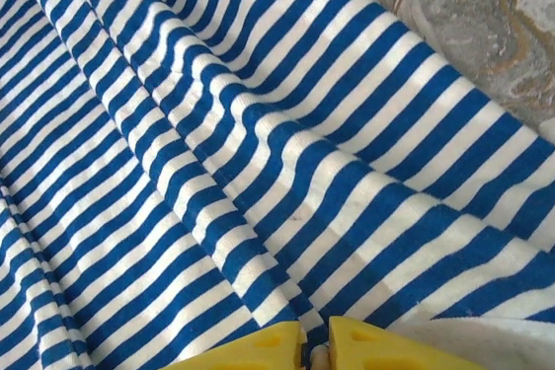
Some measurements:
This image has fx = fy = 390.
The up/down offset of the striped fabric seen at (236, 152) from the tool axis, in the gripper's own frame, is 3.2cm up.
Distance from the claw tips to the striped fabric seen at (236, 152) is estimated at 6.0cm.
